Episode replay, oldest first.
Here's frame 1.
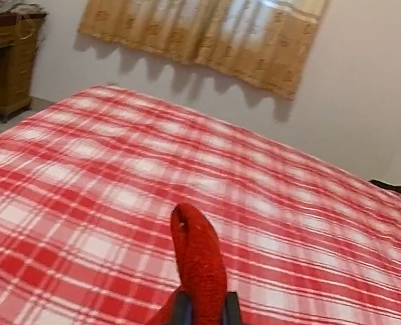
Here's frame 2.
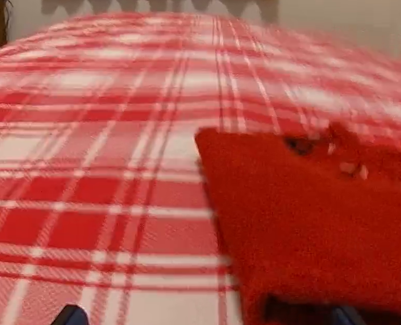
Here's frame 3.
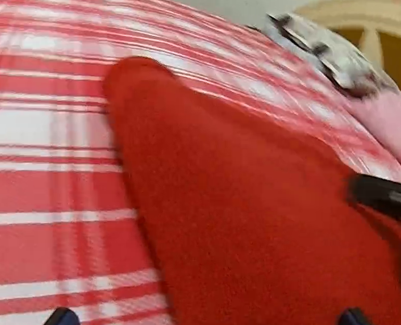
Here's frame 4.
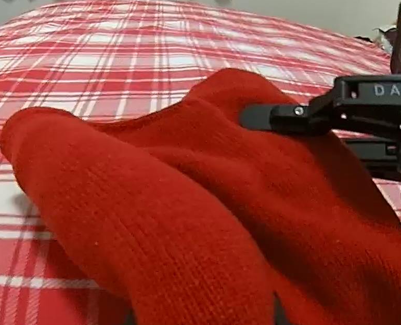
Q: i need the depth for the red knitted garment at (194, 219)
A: around 0.102 meters
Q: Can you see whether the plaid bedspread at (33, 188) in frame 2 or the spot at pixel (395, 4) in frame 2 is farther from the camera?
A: the spot at pixel (395, 4) in frame 2
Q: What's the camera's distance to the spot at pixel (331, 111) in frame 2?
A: around 0.344 meters
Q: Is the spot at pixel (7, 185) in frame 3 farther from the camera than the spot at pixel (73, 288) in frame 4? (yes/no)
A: no
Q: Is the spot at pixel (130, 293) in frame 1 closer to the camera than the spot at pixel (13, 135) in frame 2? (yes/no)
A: no
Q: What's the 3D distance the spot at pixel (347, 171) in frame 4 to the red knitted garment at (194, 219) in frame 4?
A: around 0.094 meters
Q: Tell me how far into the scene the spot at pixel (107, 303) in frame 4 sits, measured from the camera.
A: around 0.154 meters
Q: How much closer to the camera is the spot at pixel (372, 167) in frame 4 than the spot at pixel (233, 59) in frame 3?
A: 0.348 meters
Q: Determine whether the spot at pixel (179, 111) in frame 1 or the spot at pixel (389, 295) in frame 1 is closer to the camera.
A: the spot at pixel (389, 295) in frame 1
